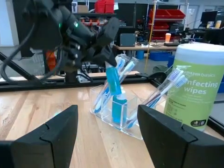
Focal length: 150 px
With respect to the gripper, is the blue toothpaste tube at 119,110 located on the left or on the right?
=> Right.
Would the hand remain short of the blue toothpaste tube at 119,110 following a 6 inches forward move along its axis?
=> Yep.
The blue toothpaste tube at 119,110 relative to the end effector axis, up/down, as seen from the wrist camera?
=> Down 5.7 inches.
